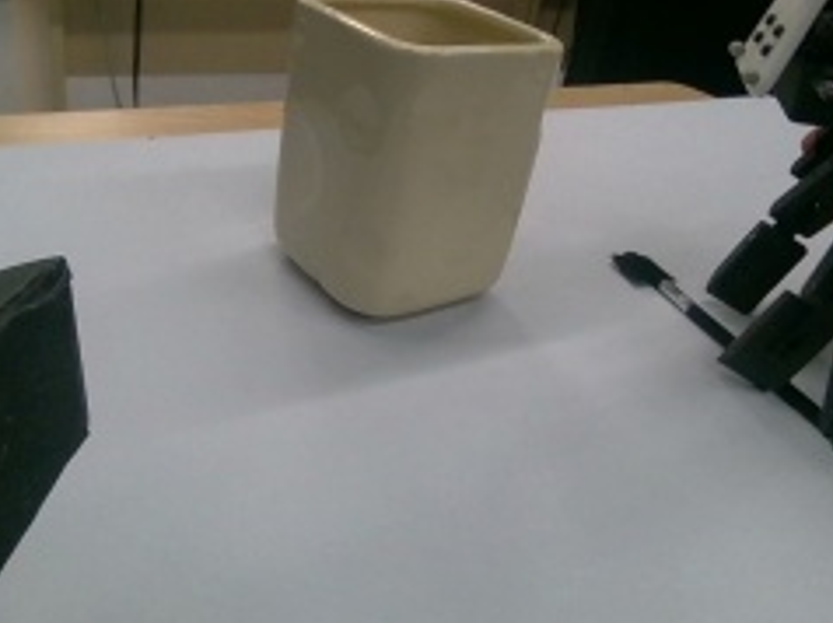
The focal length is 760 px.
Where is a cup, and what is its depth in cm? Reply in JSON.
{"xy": [421, 75], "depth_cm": 24.1}
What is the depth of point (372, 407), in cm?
25.6
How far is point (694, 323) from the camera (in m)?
0.334
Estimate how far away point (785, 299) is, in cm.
28.1
